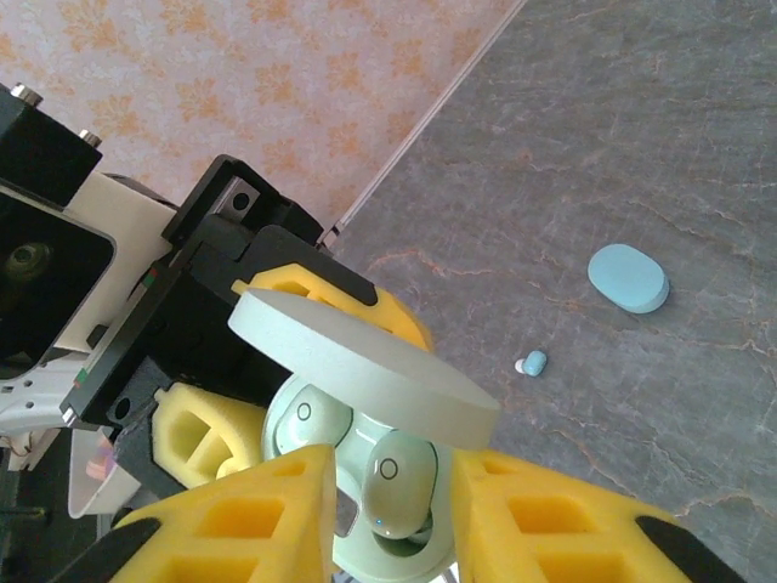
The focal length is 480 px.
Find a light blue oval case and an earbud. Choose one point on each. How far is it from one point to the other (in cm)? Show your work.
Light blue oval case: at (622, 272), depth ~ 35.5 cm
Earbud: at (401, 479), depth ~ 9.5 cm
Difference across the image ~ 17.8 cm
Depth difference = 35.5 - 9.5 = 26.0 cm
Distance = sqrt(difference across the image**2 + depth difference**2) = sqrt(17.8**2 + 26.0**2) = 31.5 cm
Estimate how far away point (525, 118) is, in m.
0.512
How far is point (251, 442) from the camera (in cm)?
12.0
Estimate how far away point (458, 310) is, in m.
0.476
